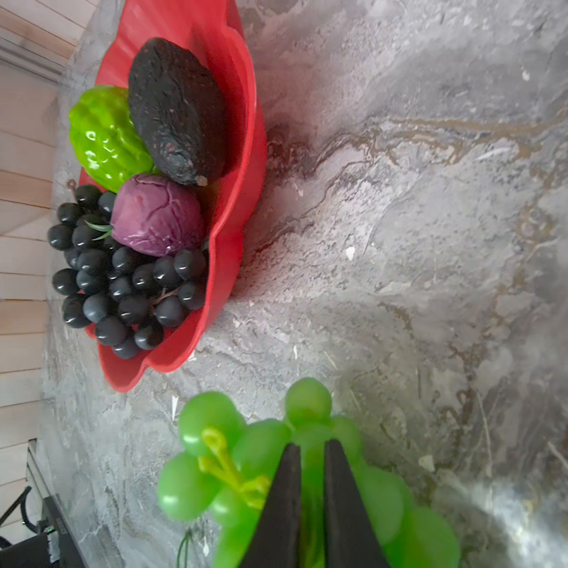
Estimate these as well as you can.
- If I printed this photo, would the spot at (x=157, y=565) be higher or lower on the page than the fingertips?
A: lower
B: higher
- A
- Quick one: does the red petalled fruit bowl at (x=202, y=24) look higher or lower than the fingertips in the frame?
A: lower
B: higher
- B
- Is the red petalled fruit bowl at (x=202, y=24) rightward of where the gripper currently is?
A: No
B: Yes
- A
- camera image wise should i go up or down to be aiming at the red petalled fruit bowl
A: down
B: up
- B
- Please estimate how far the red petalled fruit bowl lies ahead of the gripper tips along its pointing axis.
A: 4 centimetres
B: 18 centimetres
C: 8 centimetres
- B
